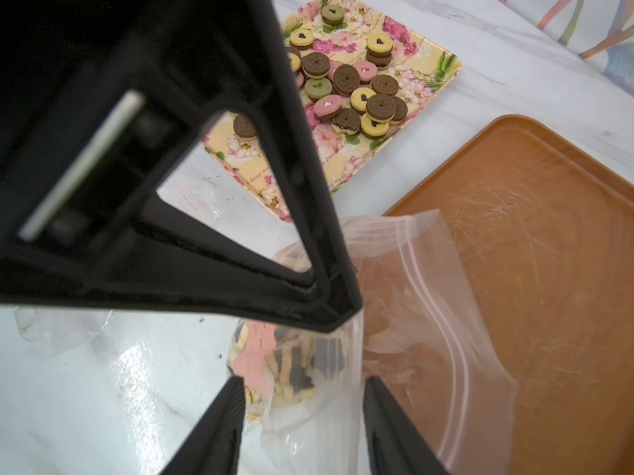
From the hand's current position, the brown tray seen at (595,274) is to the right.
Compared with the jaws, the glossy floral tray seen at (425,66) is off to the right.
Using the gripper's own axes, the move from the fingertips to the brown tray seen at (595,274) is 24.6 cm to the right, 4.8 cm down and 14.2 cm forward.
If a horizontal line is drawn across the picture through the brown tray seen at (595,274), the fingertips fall below it.
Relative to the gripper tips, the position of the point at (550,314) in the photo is higher.
